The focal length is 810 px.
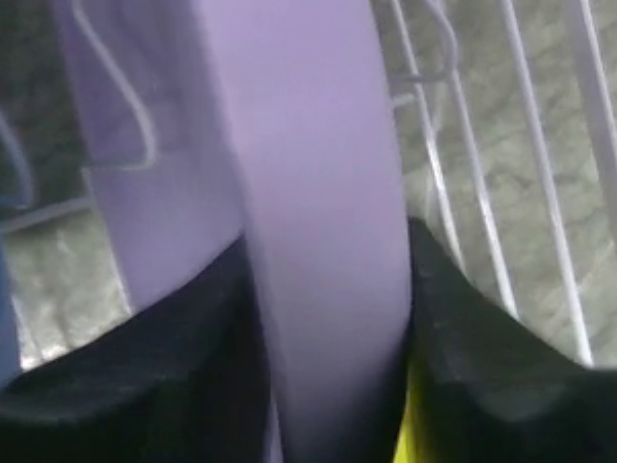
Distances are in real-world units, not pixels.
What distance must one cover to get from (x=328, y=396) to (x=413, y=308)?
0.016 metres

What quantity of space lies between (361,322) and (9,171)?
0.690 feet

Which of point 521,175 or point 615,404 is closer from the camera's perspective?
point 615,404

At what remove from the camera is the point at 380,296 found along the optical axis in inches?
3.68

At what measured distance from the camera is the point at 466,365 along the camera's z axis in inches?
3.25

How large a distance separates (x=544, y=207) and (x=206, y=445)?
9.84 inches

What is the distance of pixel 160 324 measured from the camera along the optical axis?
9.6 cm

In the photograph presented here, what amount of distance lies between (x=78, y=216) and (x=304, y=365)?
205 mm

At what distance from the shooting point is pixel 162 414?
7.0cm

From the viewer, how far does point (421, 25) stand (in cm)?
28.6

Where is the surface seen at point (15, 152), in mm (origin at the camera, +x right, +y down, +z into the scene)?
(-96, -27, 272)

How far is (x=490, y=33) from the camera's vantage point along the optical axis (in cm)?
29.1

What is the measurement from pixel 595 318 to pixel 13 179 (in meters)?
0.226

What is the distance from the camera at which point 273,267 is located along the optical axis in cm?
8.6

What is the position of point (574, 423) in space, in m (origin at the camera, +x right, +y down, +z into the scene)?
(0.012, 0.008, 0.035)

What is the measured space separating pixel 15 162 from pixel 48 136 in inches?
0.54

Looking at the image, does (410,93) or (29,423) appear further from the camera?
(410,93)

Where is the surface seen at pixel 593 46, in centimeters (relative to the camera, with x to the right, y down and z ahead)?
(11.0, -7.1, 30.0)

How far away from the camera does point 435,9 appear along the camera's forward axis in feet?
0.937

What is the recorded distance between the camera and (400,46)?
28.7cm
